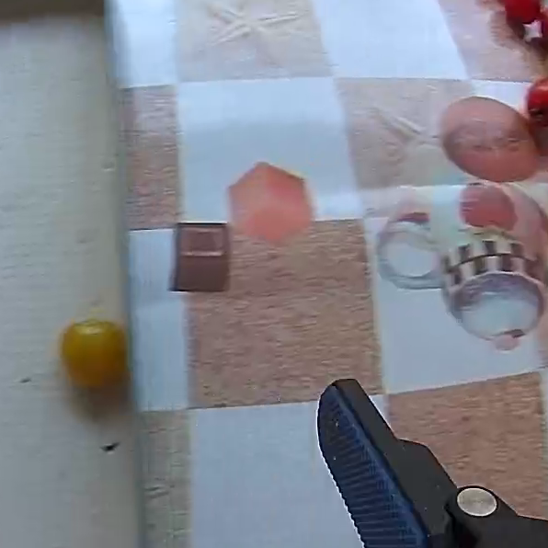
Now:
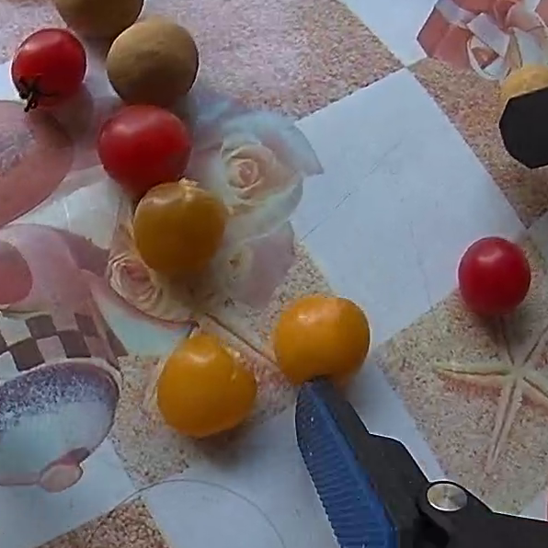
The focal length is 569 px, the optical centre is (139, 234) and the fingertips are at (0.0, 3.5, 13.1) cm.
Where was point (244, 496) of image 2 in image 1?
out of view
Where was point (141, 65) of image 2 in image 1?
out of view
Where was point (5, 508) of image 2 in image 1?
[470, 349]
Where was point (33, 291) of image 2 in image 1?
[516, 228]
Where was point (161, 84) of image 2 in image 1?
out of view
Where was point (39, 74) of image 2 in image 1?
out of view
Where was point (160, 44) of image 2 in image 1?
out of view
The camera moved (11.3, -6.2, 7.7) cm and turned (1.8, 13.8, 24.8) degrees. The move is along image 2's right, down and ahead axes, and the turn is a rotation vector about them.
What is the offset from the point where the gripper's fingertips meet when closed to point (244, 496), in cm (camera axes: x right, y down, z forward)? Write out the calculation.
Same point in image 1: out of view, so can't triangulate
Depth ~ 11.9 cm
Right of the camera ~ 2.4 cm
Down from the camera ~ 6.0 cm
Offset = (right, down, depth) - fingertips = (2.4, 6.0, 11.9) - (0.0, 3.5, 13.1) = (2.4, 2.5, -1.2) cm
Between the fingers? no
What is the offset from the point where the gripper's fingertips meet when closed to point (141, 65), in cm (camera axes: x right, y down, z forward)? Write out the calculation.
Same point in image 1: out of view, so can't triangulate
Depth ~ 14.1 cm
Right of the camera = (x - centre x) * depth / focal length = (141 - 139) * 14.1 / 569 = 0.0 cm
Down from the camera = (y - centre y) * depth / focal length = (65 - 234) * 14.1 / 569 = -4.2 cm
Offset = (right, down, depth) - fingertips = (0.0, -4.2, 14.1) - (0.0, 3.5, 13.1) = (0.0, -7.7, 1.0) cm
Between the fingers? no
